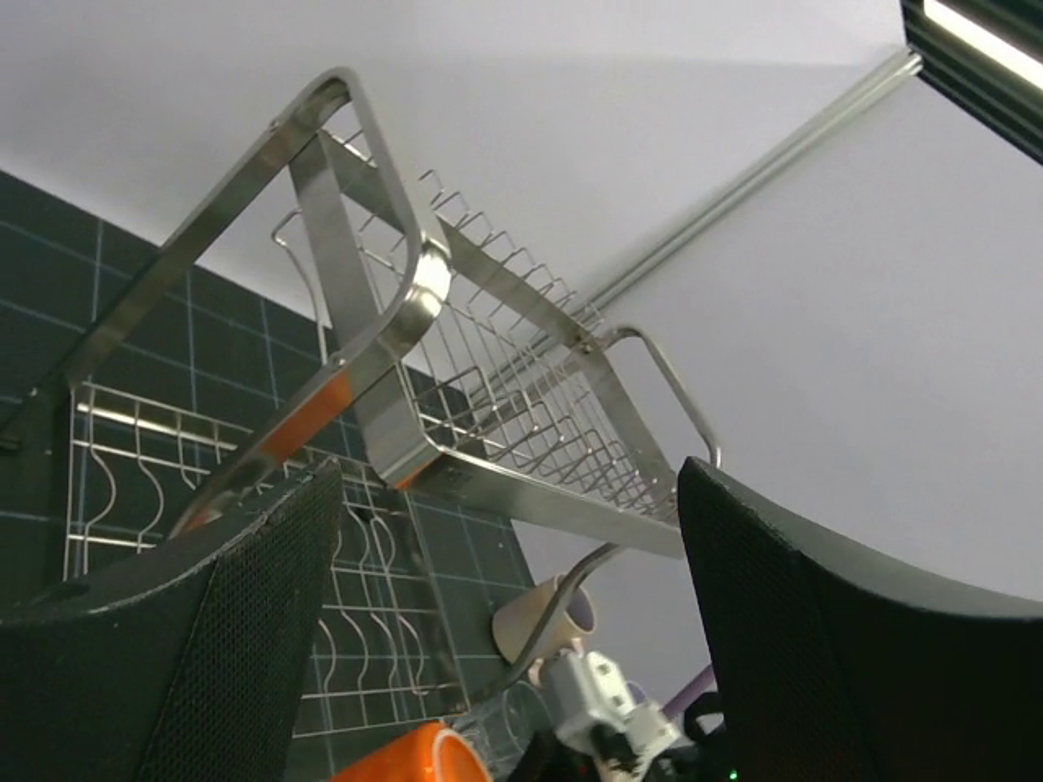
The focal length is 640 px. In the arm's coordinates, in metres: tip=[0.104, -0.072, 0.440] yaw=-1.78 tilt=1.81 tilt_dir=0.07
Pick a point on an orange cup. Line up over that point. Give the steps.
Orange cup: pixel (432, 753)
Spot straight below the gripper: below the picture
Offset right in the picture ≈ 0.142 m
Offset up in the picture ≈ 0.072 m
Picture right, in the arm's axes = (cos(yaw), sin(yaw)) = (cos(-1.78), sin(-1.78)) = (-0.208, -0.978)
Picture up, in the arm's axes = (-sin(yaw), cos(yaw)) = (0.978, -0.208)
Move = offset right × picture right + offset up × picture up = 0.142 × (-0.208, -0.978) + 0.072 × (0.978, -0.208) = (0.041, -0.154) m
New position = tip + move = (0.104, -0.072) + (0.041, -0.154) = (0.145, -0.226) m
Distance to move = √(0.041² + (-0.154)²) = 0.159 m
Already lined up (within 0.02 m)? 0.159 ≥ 0.02, so no
